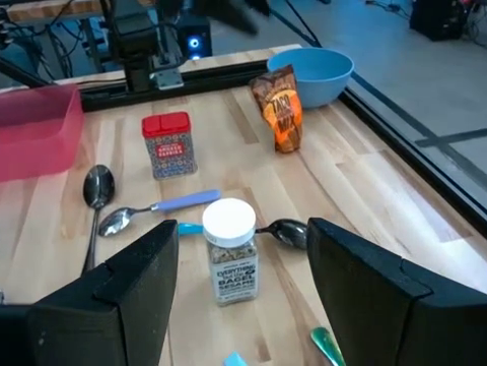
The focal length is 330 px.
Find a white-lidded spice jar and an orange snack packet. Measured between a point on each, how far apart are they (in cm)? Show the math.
White-lidded spice jar: pixel (229, 249), depth ≈ 27.4 cm
Orange snack packet: pixel (281, 115), depth ≈ 48.2 cm
Offset in the image plane ≈ 17.2 cm
Depth offset = 48.2 - 27.4 = 20.8 cm
Total distance = √(offset in the image plane² + depth offset²) = √(17.2² + 20.8²) = 27.0 cm
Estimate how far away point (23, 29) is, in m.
1.499
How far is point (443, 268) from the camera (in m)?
0.344
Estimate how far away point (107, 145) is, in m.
0.562
